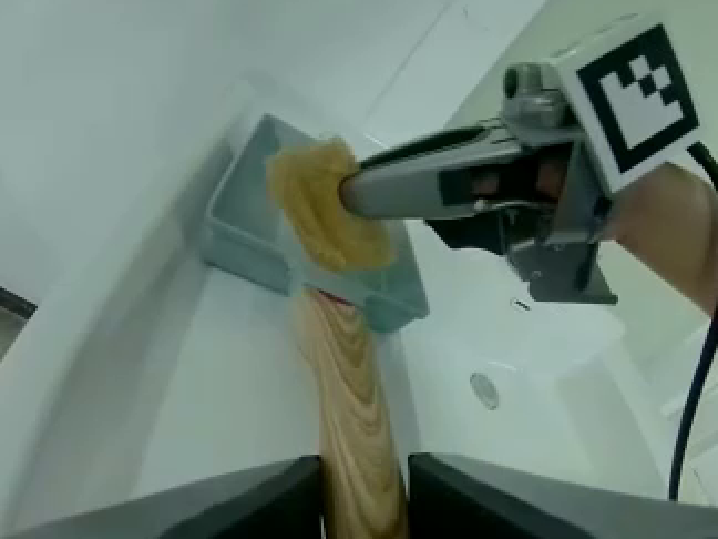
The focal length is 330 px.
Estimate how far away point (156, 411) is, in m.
0.132
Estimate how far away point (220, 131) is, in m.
0.260
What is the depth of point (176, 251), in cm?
18.6
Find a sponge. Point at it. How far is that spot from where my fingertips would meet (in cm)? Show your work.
Where the fingertips would meet: pixel (381, 449), depth ≈ 11.0 cm
Sponge: pixel (302, 180), depth ≈ 18.6 cm
Ahead = object depth - fingertip depth = 18.6 - 11.0 = 7.6 cm
Right of the fingertips ≈ -4.0 cm
Down from the fingertips ≈ -12.0 cm
Distance = sqrt(ahead^2 + right^2 + down^2) = sqrt(7.6^2 + (-4.0)^2 + (-12.0)^2) = 14.8 cm
